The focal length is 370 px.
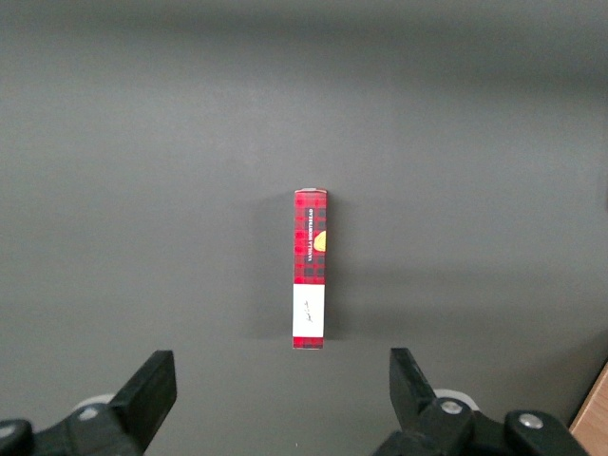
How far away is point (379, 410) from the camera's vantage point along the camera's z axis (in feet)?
2.04

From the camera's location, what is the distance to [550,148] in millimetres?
538

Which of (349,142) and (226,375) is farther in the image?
(226,375)

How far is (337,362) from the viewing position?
0.60 metres

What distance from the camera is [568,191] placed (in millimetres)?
549

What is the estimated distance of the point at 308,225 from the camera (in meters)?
0.49

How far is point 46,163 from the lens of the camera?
549 mm

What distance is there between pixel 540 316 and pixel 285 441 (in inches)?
18.35

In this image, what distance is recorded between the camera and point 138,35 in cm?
51.7

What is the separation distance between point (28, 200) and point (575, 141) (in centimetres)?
82.3

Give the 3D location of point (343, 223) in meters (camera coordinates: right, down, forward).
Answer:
(0.056, -0.014, 0.559)

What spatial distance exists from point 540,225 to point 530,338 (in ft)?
0.60

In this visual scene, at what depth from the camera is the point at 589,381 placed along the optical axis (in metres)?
0.60

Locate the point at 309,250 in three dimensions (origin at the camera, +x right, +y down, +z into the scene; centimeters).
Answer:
(0.3, 2.3, 49.2)

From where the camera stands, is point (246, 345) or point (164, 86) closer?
point (164, 86)

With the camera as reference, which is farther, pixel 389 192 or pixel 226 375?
pixel 226 375

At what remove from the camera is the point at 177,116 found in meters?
0.54

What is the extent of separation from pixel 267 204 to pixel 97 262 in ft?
0.93

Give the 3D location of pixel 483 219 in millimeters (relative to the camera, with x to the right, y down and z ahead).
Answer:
(267, -20, 556)

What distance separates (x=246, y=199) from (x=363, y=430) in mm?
437

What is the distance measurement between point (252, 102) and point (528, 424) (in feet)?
1.70
